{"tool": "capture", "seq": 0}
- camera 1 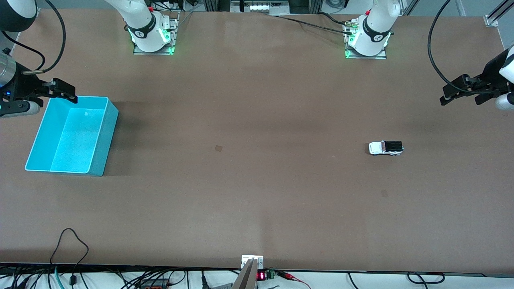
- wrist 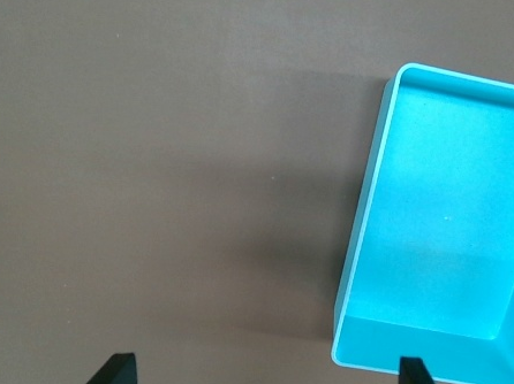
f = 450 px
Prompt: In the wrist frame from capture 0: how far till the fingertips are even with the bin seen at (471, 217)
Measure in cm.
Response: 37.8 cm.

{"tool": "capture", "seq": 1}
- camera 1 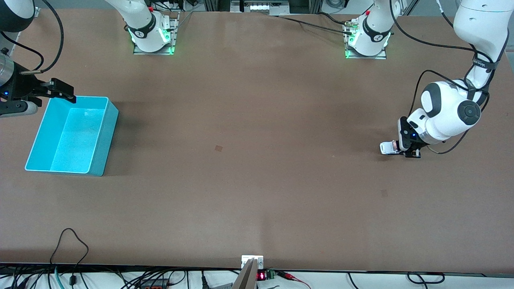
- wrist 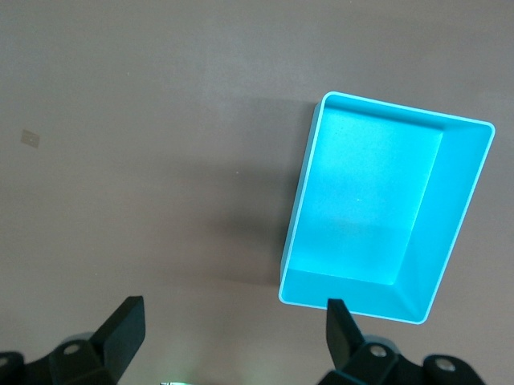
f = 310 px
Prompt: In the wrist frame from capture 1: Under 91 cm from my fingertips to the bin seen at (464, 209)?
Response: Yes.

